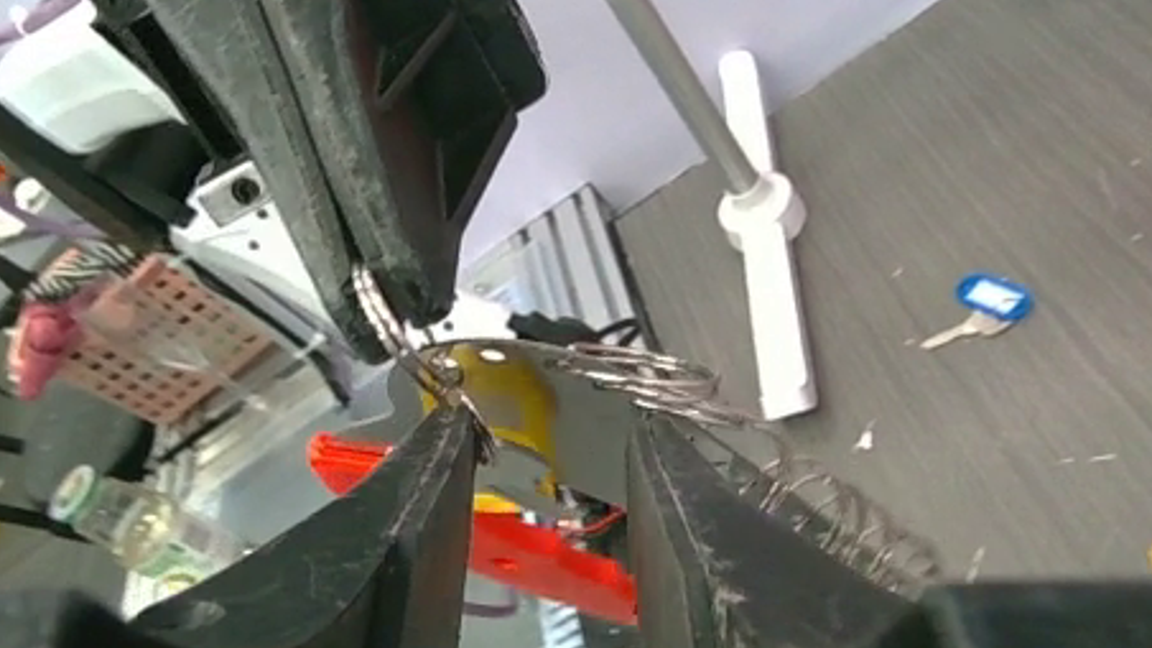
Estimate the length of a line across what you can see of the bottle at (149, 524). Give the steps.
Actual size ≈ 6.4 cm
Edge pixels: (125, 568), (165, 497)
Size in pixels = √((165 − 125)² + (568 − 497)²) = 81 px
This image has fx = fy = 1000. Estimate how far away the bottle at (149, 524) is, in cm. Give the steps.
Depth = focal length × actual size ÷ size in pixels = 1000 × 6.4 ÷ 81 = 79.0 cm
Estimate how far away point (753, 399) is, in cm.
65.5
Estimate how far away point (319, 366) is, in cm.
94.0
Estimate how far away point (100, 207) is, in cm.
51.8
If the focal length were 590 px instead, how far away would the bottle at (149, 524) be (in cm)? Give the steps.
Depth = focal length × actual size ÷ size in pixels = 590 × 6.4 ÷ 81 = 46.6 cm
